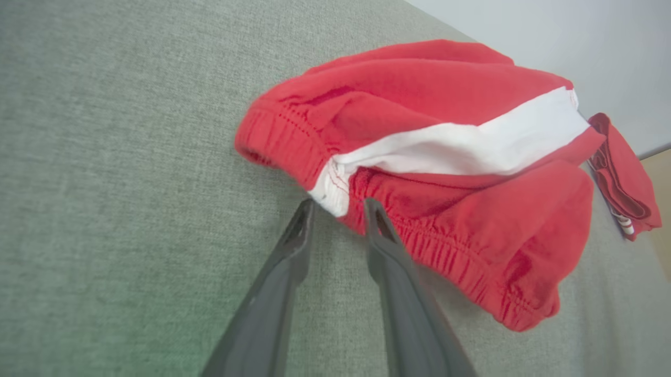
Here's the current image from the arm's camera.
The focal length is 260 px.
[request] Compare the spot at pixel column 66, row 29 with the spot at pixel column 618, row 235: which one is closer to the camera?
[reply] the spot at pixel column 66, row 29
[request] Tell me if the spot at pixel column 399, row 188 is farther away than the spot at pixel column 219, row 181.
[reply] yes
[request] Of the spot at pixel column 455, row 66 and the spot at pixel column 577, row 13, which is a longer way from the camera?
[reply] the spot at pixel column 577, row 13
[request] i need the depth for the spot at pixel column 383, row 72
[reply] 117 millimetres
